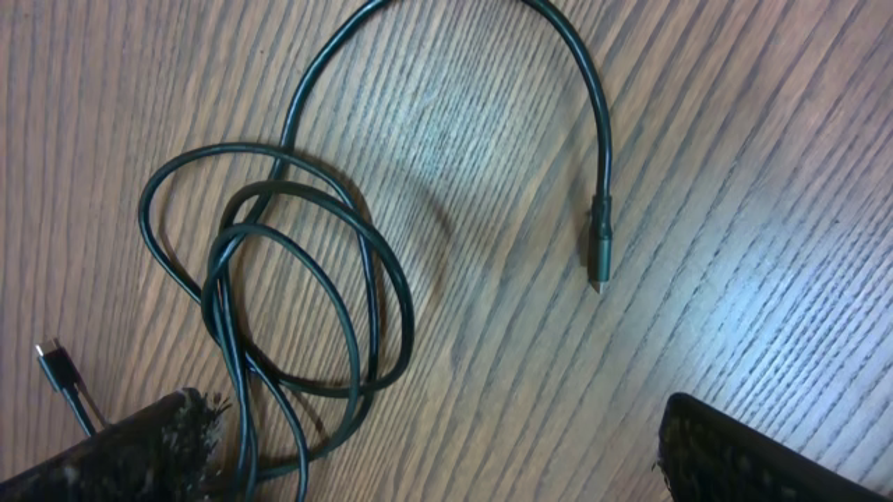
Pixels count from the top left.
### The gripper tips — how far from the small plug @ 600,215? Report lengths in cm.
11.8 cm.

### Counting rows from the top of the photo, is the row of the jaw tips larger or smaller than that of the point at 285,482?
Smaller.

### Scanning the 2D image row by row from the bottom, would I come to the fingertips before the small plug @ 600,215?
Yes.

